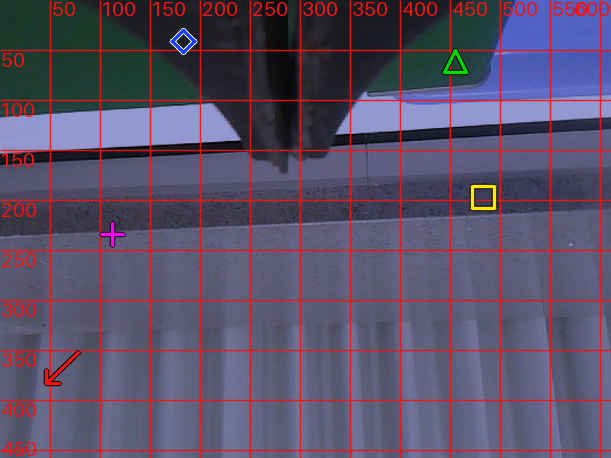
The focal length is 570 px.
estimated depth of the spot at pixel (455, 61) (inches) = 14.5
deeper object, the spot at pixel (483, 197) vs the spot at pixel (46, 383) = spot at pixel (46, 383)
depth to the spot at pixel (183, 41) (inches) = 3.0
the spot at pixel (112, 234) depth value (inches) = 22.9
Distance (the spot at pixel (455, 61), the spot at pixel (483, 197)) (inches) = 9.1
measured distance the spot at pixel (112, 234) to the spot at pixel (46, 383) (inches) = 23.0
